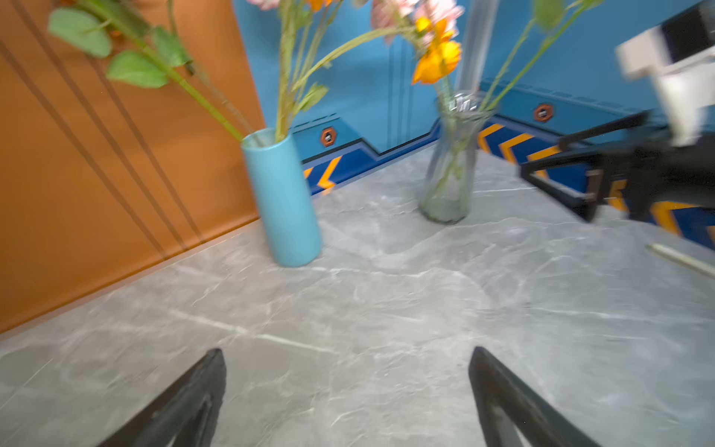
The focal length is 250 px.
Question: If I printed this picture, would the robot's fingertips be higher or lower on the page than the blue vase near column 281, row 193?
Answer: lower

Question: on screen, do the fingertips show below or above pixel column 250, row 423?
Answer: above

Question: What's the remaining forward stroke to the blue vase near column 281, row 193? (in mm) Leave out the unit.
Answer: 286

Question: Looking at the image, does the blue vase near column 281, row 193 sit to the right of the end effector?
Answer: no

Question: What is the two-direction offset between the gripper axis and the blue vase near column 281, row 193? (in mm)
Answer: 94 to the left, 46 down

